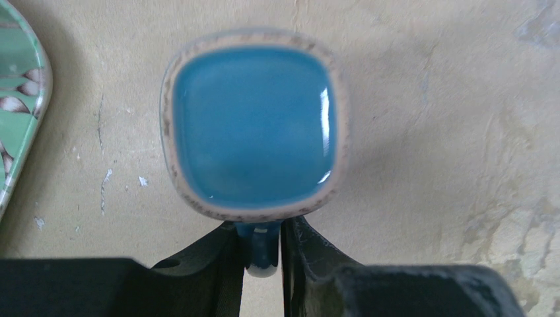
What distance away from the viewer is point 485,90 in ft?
0.60

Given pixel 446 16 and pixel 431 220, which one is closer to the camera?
pixel 446 16

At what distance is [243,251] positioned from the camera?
11.0 centimetres

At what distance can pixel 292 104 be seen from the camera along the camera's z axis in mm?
83

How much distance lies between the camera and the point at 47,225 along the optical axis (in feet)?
0.59

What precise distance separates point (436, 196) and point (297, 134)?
0.492ft

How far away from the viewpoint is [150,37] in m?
0.17

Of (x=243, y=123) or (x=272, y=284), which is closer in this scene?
(x=243, y=123)

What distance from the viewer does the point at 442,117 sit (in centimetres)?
18.3

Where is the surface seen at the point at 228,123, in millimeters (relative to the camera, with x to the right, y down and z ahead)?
(-16, -11, 83)

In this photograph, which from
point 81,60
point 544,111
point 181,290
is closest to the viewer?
point 181,290

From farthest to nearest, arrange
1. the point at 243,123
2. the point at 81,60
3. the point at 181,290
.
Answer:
the point at 81,60 > the point at 243,123 > the point at 181,290

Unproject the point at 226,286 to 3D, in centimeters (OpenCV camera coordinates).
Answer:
(-1.6, 3.5, 7.9)

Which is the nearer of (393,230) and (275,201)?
(275,201)

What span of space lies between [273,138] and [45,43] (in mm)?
169

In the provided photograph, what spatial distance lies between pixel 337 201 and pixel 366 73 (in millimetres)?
84

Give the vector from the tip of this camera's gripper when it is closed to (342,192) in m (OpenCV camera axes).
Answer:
(0.046, -0.004, 0.039)

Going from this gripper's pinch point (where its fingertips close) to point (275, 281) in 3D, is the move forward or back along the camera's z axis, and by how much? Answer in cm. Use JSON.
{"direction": "forward", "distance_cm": 4.6}

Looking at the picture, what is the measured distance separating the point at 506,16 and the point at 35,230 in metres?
0.33

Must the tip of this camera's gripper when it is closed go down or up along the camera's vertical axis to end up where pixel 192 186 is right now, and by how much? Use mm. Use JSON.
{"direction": "up", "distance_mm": 17}

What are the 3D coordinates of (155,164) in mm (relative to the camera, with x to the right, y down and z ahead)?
(-81, 2, 178)

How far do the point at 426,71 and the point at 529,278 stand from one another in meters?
0.17

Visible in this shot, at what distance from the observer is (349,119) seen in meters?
0.17

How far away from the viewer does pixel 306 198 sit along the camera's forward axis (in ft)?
0.29

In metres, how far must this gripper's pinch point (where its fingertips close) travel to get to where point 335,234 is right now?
0.07

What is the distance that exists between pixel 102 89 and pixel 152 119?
3.4 centimetres

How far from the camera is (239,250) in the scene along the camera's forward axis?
0.349ft
